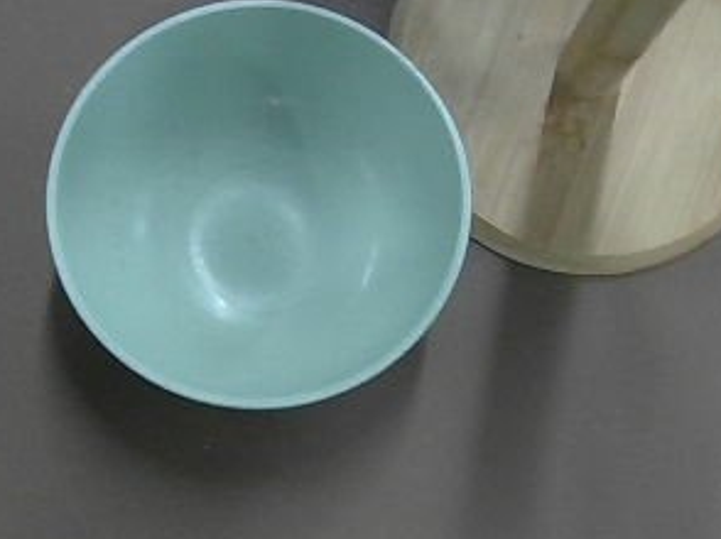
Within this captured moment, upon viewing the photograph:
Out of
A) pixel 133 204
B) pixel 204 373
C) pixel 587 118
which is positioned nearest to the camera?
pixel 204 373

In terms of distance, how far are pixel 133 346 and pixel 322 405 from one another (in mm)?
80

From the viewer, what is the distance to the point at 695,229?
1.367ft

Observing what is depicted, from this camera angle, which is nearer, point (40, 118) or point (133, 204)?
point (133, 204)

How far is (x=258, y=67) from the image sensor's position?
1.285 feet

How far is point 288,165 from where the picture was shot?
407 millimetres

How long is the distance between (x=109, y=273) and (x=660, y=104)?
209 mm

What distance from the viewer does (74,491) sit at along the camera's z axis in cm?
39.5

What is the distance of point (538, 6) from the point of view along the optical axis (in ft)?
1.409

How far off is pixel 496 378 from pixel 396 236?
0.066 meters

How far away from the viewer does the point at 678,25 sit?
431 mm

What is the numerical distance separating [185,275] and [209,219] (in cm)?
2.3

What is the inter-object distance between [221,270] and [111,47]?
3.89 inches

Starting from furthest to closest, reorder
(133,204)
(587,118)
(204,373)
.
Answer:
(587,118) > (133,204) > (204,373)

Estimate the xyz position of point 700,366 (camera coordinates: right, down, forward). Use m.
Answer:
(0.124, 0.036, 0.417)

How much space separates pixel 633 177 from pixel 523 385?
0.282ft

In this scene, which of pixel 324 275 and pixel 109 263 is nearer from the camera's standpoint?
pixel 109 263

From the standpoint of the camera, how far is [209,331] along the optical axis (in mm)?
391

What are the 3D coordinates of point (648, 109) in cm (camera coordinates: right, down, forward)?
(10.5, -5.9, 42.3)

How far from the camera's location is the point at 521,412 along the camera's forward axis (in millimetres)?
409

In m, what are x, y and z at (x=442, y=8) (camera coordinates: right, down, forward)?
(0.030, -0.097, 0.428)

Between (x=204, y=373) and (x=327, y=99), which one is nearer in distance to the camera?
(x=204, y=373)

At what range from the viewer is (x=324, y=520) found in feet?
1.304
